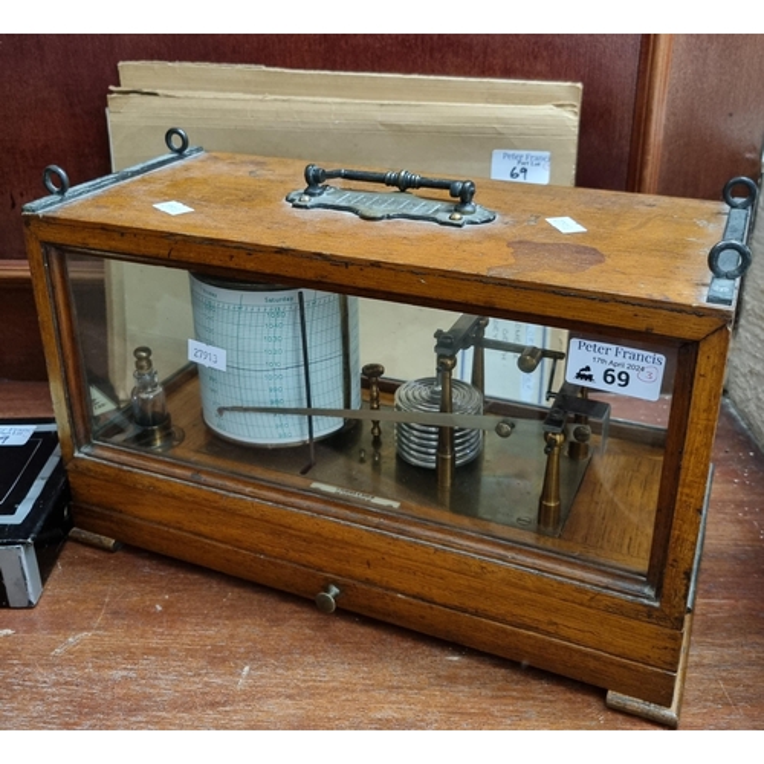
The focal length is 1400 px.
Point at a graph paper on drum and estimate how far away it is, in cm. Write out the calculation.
Location: (275, 358)
Opposite edges: (191, 301), (358, 407)
Size in pixels = √((358 − 191)² + (407 − 301)²) = 198 px
Real size ≈ 10.2 cm
Distance from the camera = focal length × real size / size in pixels = 1400 × 10.2 / 198 = 72.1 cm
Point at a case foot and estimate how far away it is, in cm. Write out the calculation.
Location: (95, 540)
Opposite edges: (69, 532), (121, 547)
Size in pixels = √((121 − 69)² + (547 − 532)²) = 54 px
Real size ≈ 3.0 cm
Distance from the camera = focal length × real size / size in pixels = 1400 × 3.0 / 54 = 77.8 cm
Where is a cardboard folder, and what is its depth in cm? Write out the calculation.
Location: (336, 139)
Opposite edges: (116, 167), (575, 158)
Size in pixels = √((575 − 116)² + (167 − 158)²) = 459 px
Real size ≈ 27.6 cm
Distance from the camera = focal length × real size / size in pixels = 1400 × 27.6 / 459 = 84.2 cm
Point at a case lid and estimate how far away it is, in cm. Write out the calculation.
Location: (417, 255)
Opposite edges: (26, 213), (711, 274)
Size in pixels = √((711 − 26)² + (274 − 213)²) = 688 px
Real size ≈ 32.4 cm
Distance from the camera = focal length × real size / size in pixels = 1400 × 32.4 / 688 = 65.9 cm
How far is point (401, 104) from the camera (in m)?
0.837
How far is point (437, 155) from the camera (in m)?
0.845
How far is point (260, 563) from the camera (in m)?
0.732
